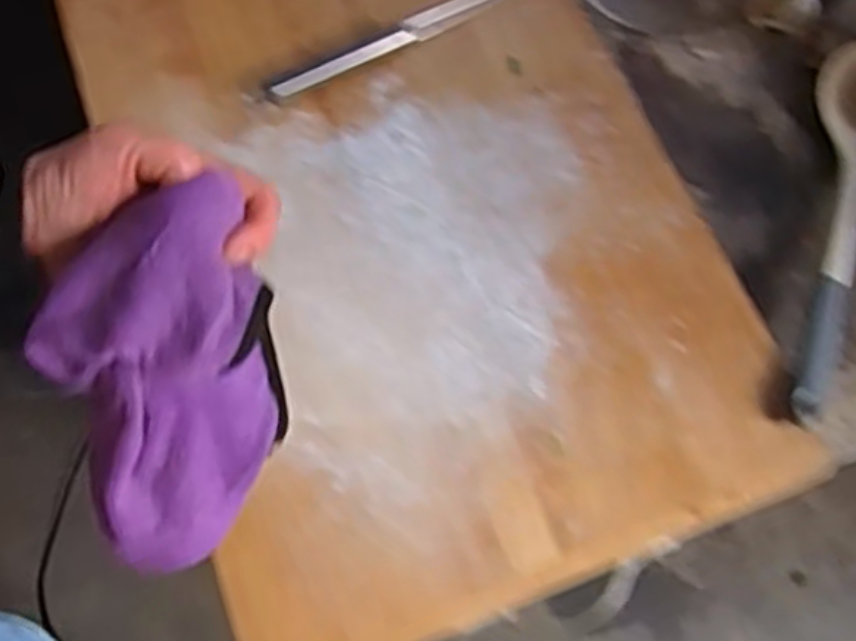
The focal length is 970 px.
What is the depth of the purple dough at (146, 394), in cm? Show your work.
Edges: (164, 187), (164, 575)
Actual size ≈ 17.4 cm
Size in the image = 575 - 187 = 388 px
Distance from the camera = focal length * actual size / size in the image = 970 * 17.4 / 388 = 43.5 cm
